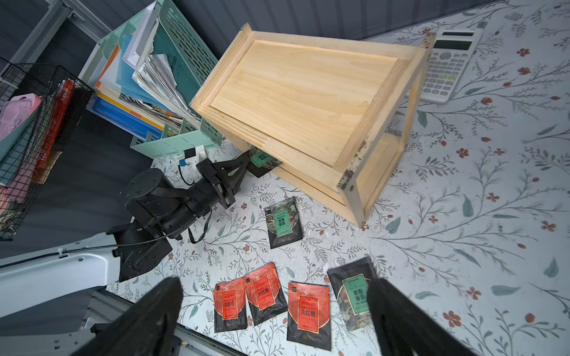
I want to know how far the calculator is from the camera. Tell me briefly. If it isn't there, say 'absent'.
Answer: Approximately 0.403 m.
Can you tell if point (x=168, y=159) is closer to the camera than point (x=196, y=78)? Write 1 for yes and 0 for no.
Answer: 0
